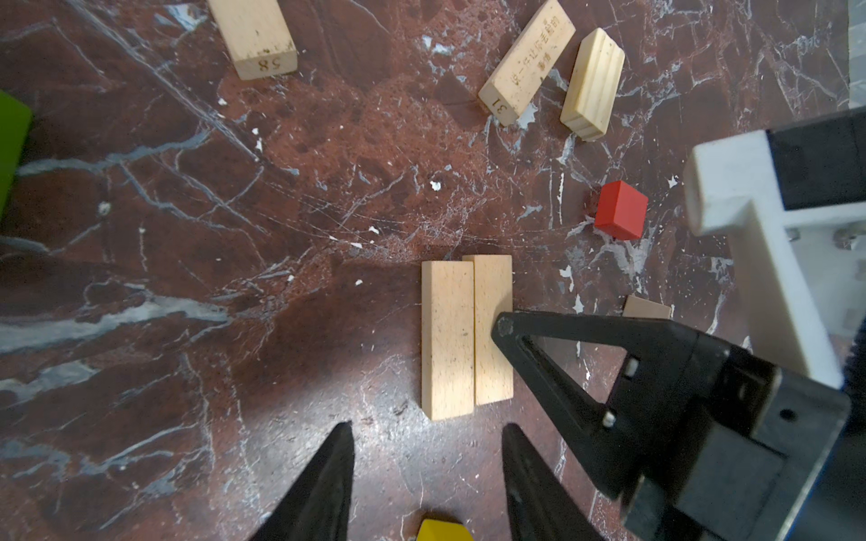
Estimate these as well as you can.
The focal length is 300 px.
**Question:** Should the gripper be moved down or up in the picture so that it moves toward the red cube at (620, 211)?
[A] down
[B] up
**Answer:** [B] up

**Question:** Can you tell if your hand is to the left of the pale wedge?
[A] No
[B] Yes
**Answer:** [B] Yes

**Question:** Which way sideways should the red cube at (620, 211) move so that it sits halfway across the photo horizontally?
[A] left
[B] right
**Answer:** [A] left

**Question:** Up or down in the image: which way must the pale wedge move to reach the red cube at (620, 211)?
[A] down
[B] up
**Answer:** [A] down

